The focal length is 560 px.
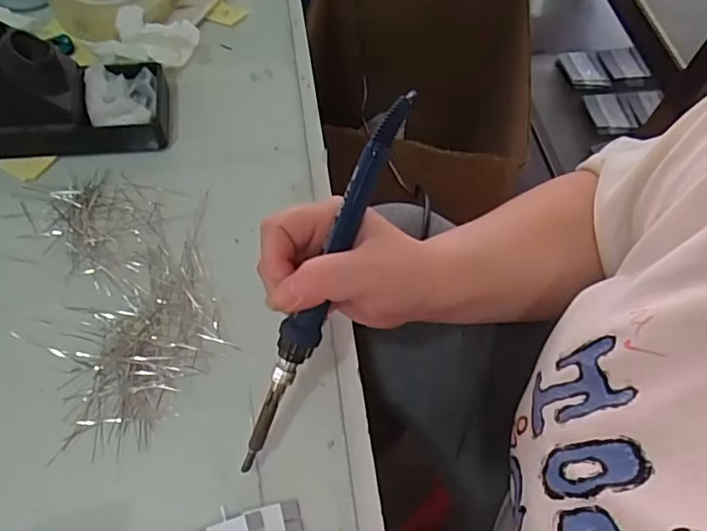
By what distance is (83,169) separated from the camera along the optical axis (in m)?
0.426

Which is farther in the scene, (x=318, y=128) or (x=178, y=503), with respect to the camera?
(x=318, y=128)

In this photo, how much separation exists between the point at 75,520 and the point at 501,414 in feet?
1.011

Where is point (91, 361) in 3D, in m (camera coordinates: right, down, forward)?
(-0.165, 0.060, 0.343)

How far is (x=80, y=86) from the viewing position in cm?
43.0

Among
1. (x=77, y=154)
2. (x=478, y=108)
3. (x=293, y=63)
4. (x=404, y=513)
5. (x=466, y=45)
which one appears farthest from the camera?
(x=478, y=108)

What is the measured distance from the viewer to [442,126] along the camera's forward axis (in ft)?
4.325

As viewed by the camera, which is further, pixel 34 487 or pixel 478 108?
pixel 478 108

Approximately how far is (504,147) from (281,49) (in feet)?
3.156

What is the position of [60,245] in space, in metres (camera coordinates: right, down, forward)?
(-0.207, -0.014, 0.388)

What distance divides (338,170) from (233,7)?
32.1cm

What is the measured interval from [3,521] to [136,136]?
27.6 centimetres

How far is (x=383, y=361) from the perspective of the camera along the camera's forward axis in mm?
445

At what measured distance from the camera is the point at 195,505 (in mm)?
311

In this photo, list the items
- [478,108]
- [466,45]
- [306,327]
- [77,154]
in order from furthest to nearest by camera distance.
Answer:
[478,108]
[466,45]
[77,154]
[306,327]

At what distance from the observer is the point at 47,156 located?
1.404 ft

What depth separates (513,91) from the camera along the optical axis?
4.112 feet

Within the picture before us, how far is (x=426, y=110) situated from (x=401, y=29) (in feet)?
0.609

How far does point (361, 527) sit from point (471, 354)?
165mm

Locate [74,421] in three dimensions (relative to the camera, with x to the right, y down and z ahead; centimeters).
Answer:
(-16.7, 9.3, 32.5)

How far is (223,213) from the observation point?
0.416 m

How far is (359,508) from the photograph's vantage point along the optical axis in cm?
32.3

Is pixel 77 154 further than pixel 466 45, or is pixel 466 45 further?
pixel 466 45
